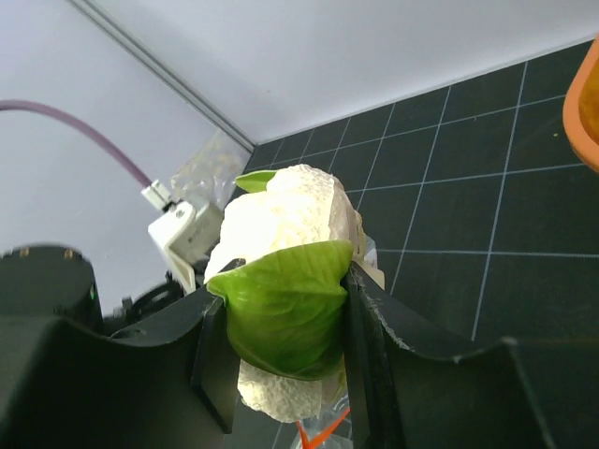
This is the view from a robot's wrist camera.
Prompt: In the actual world, the cauliflower at 291,215 is how far from the surface at 425,112?
Response: 21.0 inches

Prompt: Along the viewing direction, how far away is the cauliflower at 291,215?
Response: 5.1 inches

Prompt: Taking the surface at 425,112 as the reference, how far behind it is the surface at 22,182 in depth?
Response: 3.7 inches

Prompt: What is the distance between the camera and the surface at 259,126?
Response: 37.0 inches

Prompt: Say the depth of the surface at 400,255.
Response: 18.9 inches

Prompt: I want to know how far the surface at 48,210 is from the camera.
Response: 27.9 inches

Prompt: What distance separates the surface at 451,59 from the camera?
Response: 22.4 inches

Prompt: Distance from the surface at 22,182 to the surface at 48,210?
Response: 2.5 inches

